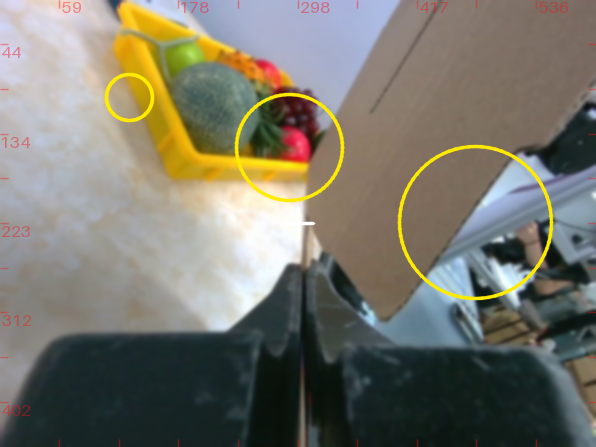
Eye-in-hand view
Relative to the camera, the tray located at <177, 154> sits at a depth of 43 centimeters.
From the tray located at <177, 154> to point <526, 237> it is 149 centimeters.
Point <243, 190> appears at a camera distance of 55 centimeters.
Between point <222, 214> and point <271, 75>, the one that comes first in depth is point <222, 214>.
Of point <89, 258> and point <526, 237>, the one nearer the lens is point <89, 258>.
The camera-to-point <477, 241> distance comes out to 87 centimeters.
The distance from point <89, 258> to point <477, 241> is 82 centimeters.
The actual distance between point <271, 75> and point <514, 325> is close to 275 centimeters.
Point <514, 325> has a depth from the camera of 264 centimeters.
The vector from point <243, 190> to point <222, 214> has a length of 7 centimeters.
